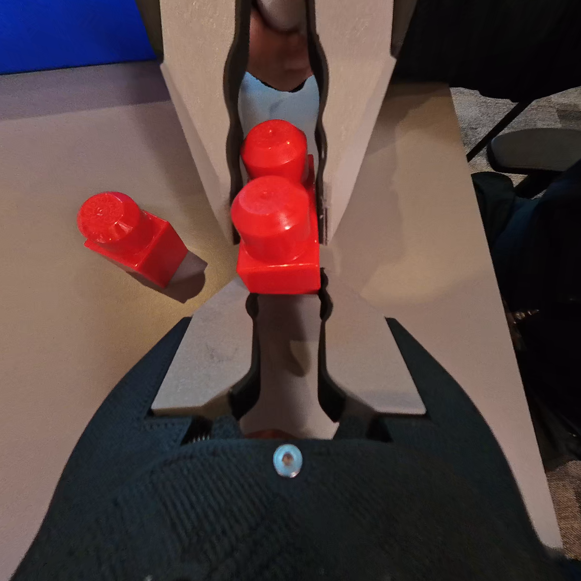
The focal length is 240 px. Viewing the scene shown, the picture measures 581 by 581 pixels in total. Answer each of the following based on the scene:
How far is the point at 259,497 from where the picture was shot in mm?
45

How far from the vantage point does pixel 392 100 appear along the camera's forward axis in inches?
8.76

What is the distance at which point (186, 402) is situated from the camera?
0.212 ft

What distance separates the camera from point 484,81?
0.774ft

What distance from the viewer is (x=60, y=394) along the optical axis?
141 millimetres

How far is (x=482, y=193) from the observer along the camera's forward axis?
0.400 metres

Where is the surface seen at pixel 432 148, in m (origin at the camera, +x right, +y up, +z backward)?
(0.124, 0.124, -0.212)

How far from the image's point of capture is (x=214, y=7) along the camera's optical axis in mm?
76

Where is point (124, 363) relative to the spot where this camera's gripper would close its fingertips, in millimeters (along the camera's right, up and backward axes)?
(-101, -59, 5)

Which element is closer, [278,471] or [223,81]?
[278,471]

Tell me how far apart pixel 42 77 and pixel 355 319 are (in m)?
0.304

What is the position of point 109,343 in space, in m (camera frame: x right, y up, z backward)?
(-0.112, -0.033, -0.150)

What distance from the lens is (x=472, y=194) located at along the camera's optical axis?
0.203 meters

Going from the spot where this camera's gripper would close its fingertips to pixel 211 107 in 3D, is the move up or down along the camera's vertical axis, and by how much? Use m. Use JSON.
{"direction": "up", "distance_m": 0.049}

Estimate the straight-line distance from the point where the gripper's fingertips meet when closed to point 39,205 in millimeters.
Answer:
179

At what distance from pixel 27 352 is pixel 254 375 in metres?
0.163

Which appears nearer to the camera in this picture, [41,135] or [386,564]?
[386,564]

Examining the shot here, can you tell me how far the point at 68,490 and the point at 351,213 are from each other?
0.195 meters

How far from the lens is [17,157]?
17.5cm

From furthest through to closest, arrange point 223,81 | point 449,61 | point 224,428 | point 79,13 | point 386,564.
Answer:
point 449,61 → point 79,13 → point 223,81 → point 224,428 → point 386,564

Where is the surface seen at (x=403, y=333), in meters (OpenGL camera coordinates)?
(0.040, -0.015, -0.086)

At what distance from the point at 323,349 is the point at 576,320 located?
1.116 ft

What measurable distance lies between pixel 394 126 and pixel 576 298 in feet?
0.866

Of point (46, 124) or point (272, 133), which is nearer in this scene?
point (272, 133)

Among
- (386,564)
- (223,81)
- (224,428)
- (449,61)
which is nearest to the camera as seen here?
(386,564)

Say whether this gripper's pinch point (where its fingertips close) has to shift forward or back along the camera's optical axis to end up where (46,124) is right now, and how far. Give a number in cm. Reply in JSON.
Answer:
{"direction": "forward", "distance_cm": 3.2}

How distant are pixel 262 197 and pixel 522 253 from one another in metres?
0.390
